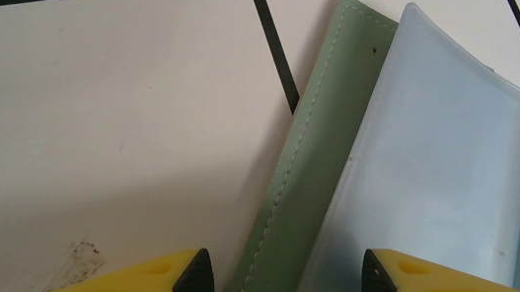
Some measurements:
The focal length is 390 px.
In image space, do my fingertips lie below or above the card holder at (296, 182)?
Below
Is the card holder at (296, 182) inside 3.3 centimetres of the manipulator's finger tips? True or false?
True
